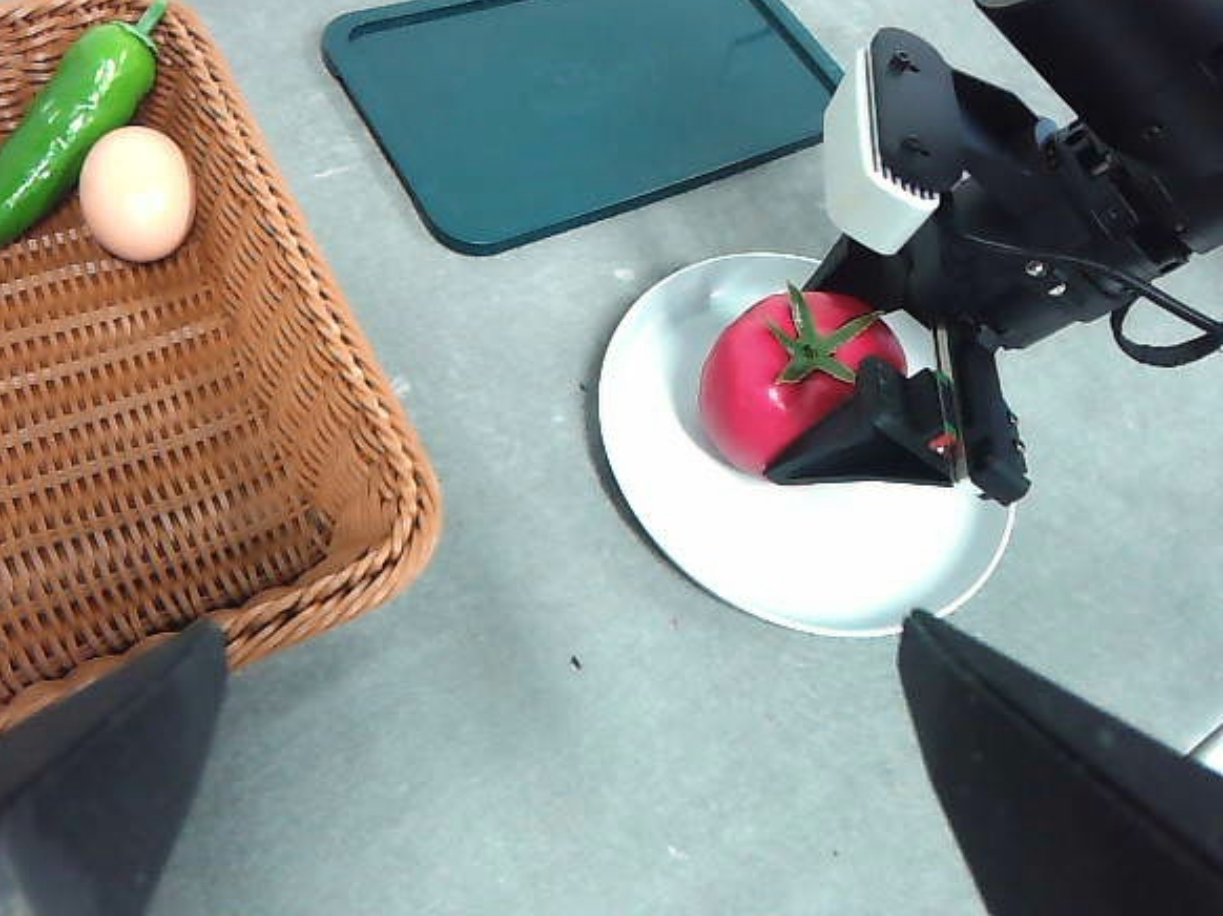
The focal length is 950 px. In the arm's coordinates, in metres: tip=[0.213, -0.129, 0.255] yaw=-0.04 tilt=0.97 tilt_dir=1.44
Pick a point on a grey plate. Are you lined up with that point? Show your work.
Grey plate: at (801, 557)
Where the gripper would land if it went straight down: (472, 912)
Error right in the image ≈ 0.129 m
Error up in the image ≈ 0.132 m
Image right, in the arm's axes = (cos(yaw), sin(yaw)) = (cos(-0.04), sin(-0.04)) = (0.999, -0.040)
Image up, in the arm's axes = (-sin(yaw), cos(yaw)) = (0.040, 0.999)
Move = error right × image right + error up × image up = 0.129 × (0.999, -0.040) + 0.132 × (0.040, 0.999) = (0.134, 0.127) m
Target = tip + move = (0.213, -0.129) + (0.134, 0.127) = (0.347, -0.002) m
Length of the move = √(0.134² + 0.127²) = 0.185 m
Lined up (within 0.02 m)? 0.185 ≥ 0.02, so no
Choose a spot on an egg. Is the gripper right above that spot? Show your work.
Egg: at (137, 194)
Where the gripper would land if it went straight down: (472, 912)
Error right in the image ≈ -0.149 m
Error up in the image ≈ 0.238 m
Image right, in the arm's axes = (cos(yaw), sin(yaw)) = (cos(-0.04), sin(-0.04)) = (0.999, -0.040)
Image up, in the arm's axes = (-sin(yaw), cos(yaw)) = (0.040, 0.999)
Move = error right × image right + error up × image up = -0.149 × (0.999, -0.040) + 0.238 × (0.040, 0.999) = (-0.139, 0.244) m
Target = tip + move = (0.213, -0.129) + (-0.139, 0.244) = (0.074, 0.115) m
Length of the move = √((-0.139)² + 0.244²) = 0.281 m
Lined up (within 0.02 m)? 0.281 ≥ 0.02, so no
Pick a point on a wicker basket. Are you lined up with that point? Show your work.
Wicker basket: at (87, 431)
Where the gripper would land if it went straight down: (472, 912)
Error right in the image ≈ -0.155 m
Error up in the image ≈ 0.156 m
Image right, in the arm's axes = (cos(yaw), sin(yaw)) = (cos(-0.04), sin(-0.04)) = (0.999, -0.040)
Image up, in the arm's axes = (-sin(yaw), cos(yaw)) = (0.040, 0.999)
Move = error right × image right + error up × image up = -0.155 × (0.999, -0.040) + 0.156 × (0.040, 0.999) = (-0.149, 0.162) m
Target = tip + move = (0.213, -0.129) + (-0.149, 0.162) = (0.064, 0.033) m
Length of the move = √((-0.149)² + 0.162²) = 0.220 m
Lined up (within 0.02 m)? 0.220 ≥ 0.02, so no
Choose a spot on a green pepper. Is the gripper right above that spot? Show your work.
Green pepper: at (24, 139)
Where the gripper would land if it went straight down: (472, 912)
Error right in the image ≈ -0.197 m
Error up in the image ≈ 0.261 m
Image right, in the arm's axes = (cos(yaw), sin(yaw)) = (cos(-0.04), sin(-0.04)) = (0.999, -0.040)
Image up, in the arm's axes = (-sin(yaw), cos(yaw)) = (0.040, 0.999)
Move = error right × image right + error up × image up = -0.197 × (0.999, -0.040) + 0.261 × (0.040, 0.999) = (-0.186, 0.269) m
Target = tip + move = (0.213, -0.129) + (-0.186, 0.269) = (0.027, 0.140) m
Length of the move = √((-0.186)² + 0.269²) = 0.327 m
Lined up (within 0.02 m)? 0.327 ≥ 0.02, so no
